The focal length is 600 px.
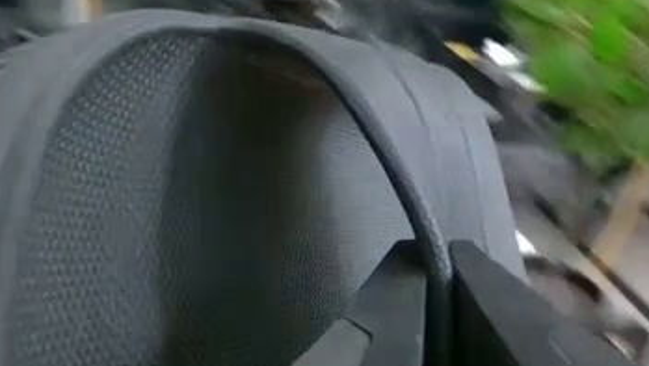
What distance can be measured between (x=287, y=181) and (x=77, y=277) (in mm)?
46

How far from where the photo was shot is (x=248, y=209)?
0.408 feet

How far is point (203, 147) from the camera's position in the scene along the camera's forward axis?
0.115 metres

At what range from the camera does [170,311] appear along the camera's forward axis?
11.2 centimetres

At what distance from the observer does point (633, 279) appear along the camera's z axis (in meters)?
2.742

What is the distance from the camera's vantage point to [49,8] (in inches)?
136.33

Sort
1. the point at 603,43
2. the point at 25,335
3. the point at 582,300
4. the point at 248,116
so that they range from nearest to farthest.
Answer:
the point at 25,335, the point at 248,116, the point at 603,43, the point at 582,300

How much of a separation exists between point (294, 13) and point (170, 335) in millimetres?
432

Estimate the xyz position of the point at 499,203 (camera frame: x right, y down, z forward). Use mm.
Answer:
(38, 4, 128)

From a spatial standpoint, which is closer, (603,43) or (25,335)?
(25,335)

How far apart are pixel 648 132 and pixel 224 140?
1.384 feet

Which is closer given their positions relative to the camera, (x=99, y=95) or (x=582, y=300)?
(x=99, y=95)

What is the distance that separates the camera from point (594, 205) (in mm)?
3084

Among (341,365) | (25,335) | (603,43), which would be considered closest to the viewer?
(341,365)

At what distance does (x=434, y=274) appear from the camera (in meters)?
0.090

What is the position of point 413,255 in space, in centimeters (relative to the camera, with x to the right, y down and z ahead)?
(1.5, 1.2, 9.7)

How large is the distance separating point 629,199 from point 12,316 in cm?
358.3

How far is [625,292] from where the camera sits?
263.1 centimetres

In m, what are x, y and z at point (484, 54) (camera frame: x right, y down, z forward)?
(0.811, -0.647, 2.948)

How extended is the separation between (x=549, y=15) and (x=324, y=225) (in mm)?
401

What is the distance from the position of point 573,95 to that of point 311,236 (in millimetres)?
385

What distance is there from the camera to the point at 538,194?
3.519 meters

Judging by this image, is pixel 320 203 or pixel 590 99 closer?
pixel 320 203
